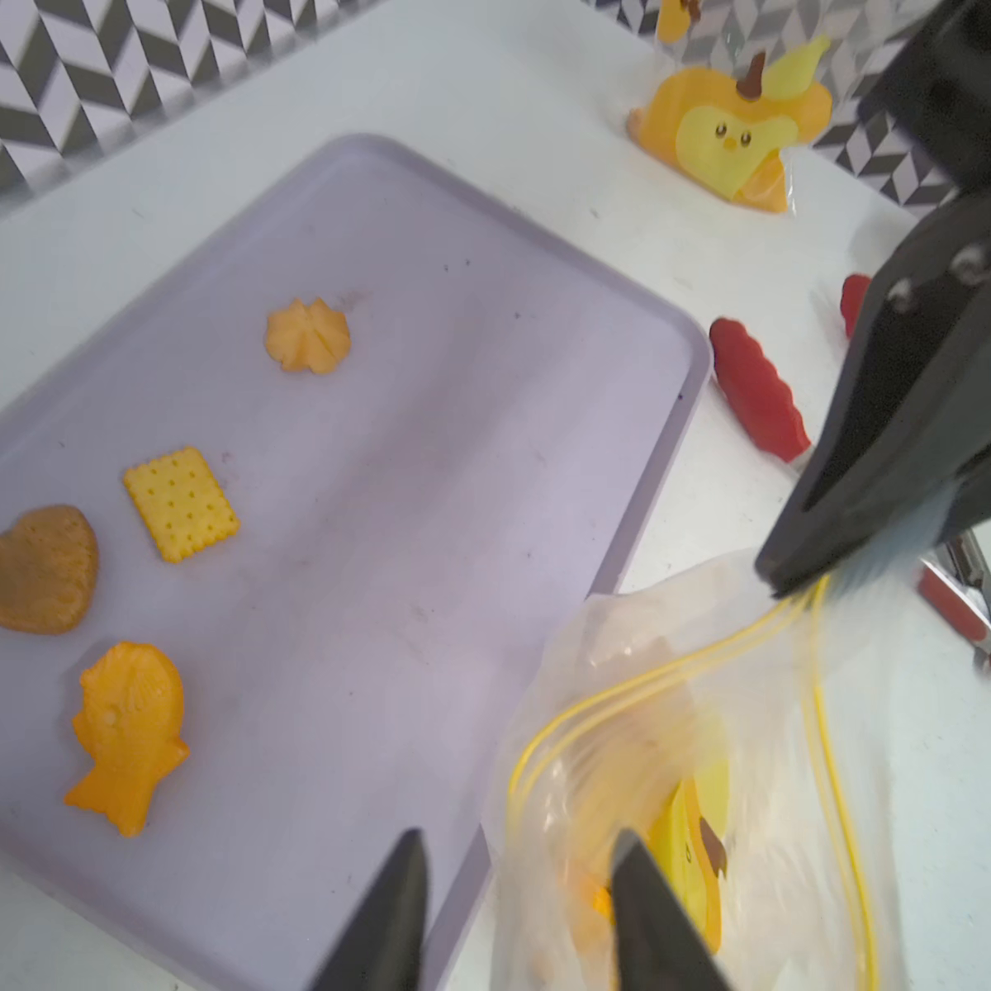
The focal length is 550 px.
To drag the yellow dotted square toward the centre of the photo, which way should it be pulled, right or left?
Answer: right
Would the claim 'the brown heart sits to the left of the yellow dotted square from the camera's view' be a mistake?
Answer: no
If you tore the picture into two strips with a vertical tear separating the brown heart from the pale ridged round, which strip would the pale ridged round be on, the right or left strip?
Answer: right
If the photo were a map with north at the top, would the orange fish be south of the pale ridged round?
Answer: yes
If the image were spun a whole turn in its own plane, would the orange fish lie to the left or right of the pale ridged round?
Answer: left
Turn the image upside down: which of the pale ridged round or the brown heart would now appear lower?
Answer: the pale ridged round
